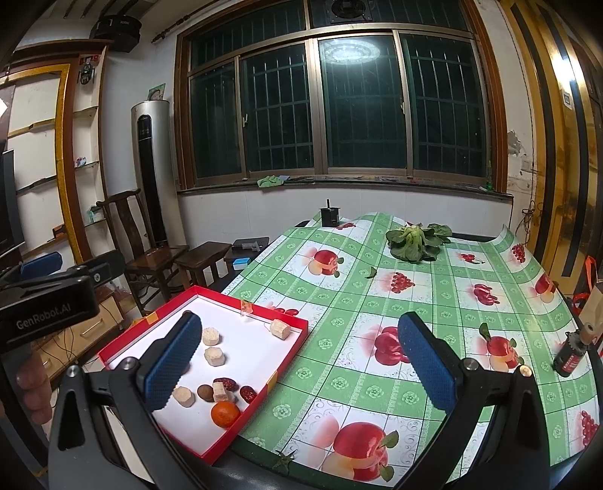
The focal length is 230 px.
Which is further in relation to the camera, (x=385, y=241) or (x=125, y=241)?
(x=125, y=241)

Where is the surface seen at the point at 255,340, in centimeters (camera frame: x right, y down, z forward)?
(-6.8, 14.6, 34.2)

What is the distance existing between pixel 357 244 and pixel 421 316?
31.0 cm

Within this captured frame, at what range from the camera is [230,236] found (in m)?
2.000

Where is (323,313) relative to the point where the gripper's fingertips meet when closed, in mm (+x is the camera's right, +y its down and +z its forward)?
(44, 81, 277)

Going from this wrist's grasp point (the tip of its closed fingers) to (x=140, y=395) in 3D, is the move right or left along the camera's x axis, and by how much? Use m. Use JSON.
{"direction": "left", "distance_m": 0.056}

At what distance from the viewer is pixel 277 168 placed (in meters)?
1.860

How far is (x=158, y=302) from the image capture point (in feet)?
5.390

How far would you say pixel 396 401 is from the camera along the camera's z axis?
221mm

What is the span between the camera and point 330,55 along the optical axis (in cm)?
128.2

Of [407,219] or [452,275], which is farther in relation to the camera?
[407,219]

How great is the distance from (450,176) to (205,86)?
2.249 m

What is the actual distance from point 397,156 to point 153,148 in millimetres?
1899

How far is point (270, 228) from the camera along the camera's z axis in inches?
71.42

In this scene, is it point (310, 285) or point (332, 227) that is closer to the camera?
point (310, 285)

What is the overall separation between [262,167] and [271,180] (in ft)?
1.150

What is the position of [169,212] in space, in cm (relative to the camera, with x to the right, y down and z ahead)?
(-110.7, -30.9, 174.3)

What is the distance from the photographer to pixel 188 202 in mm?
2084

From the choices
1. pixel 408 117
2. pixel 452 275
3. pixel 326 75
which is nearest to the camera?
pixel 452 275

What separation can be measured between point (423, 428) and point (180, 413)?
292 mm

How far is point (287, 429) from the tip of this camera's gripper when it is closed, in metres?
0.183

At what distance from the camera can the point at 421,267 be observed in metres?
0.528

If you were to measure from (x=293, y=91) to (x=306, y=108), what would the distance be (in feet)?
0.645

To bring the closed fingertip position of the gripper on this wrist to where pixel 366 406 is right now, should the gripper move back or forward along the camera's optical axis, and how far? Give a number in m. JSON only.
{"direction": "forward", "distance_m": 0.094}

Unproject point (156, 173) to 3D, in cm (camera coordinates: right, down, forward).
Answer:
(-117.8, -62.1, 158.8)

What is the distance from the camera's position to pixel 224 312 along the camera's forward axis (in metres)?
0.409

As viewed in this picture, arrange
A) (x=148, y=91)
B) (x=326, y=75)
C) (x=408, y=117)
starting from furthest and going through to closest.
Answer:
(x=148, y=91)
(x=326, y=75)
(x=408, y=117)
